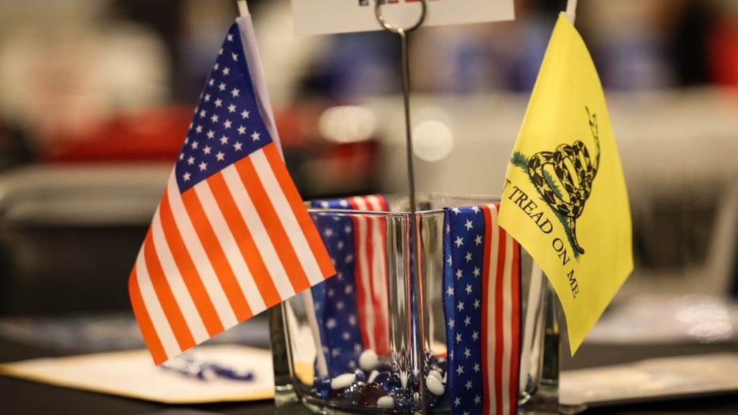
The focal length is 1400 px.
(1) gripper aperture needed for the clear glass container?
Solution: About 11.4 cm.
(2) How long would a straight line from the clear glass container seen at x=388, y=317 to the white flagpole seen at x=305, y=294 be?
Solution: About 4.8 cm.
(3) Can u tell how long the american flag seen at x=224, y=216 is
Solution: About 14.2 cm.
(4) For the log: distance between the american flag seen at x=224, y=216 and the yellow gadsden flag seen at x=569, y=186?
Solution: About 14.8 cm.
